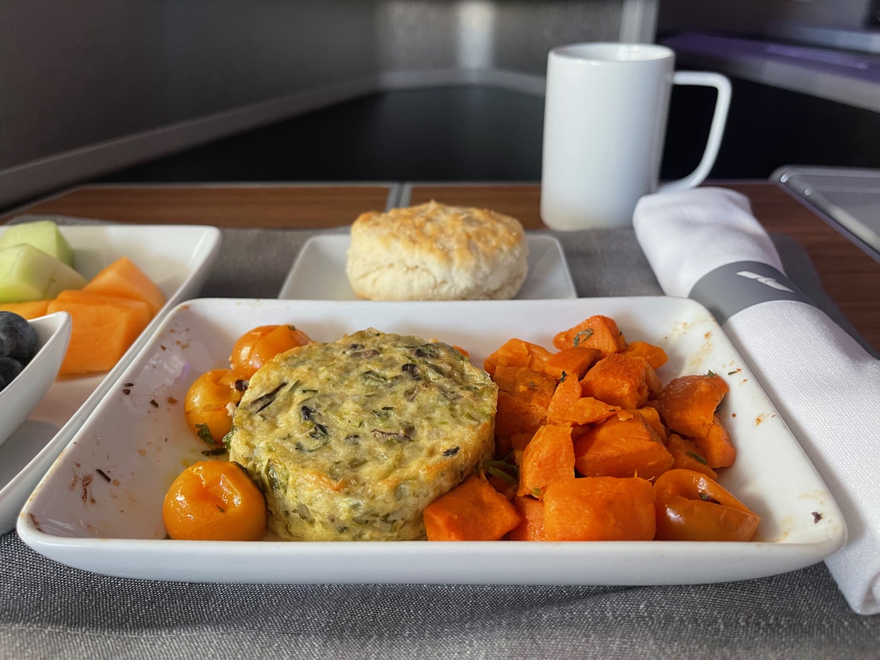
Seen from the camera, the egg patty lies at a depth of 248 millimetres.
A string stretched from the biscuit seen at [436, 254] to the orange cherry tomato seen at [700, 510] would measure 163 millimetres.
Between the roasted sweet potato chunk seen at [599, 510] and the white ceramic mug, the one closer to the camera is the roasted sweet potato chunk.
